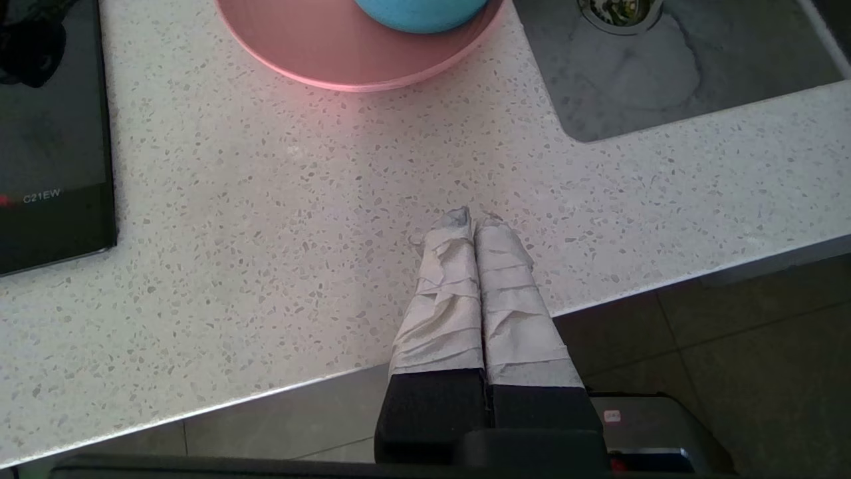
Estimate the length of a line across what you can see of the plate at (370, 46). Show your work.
True span ≈ 14.8 cm
Opposite edges: (241, 46), (477, 46)
Span in the image = 477 - 241 = 236 px
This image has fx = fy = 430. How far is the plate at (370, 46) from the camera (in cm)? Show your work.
Depth = focal length · true span / span in the image = 430 · 14.8 / 236 = 27.0 cm
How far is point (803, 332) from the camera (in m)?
1.153
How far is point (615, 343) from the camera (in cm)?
113.2
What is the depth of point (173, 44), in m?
0.309
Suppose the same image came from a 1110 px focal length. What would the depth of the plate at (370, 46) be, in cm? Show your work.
Depth = focal length · true span / span in the image = 1110 · 14.8 / 236 = 69.6 cm
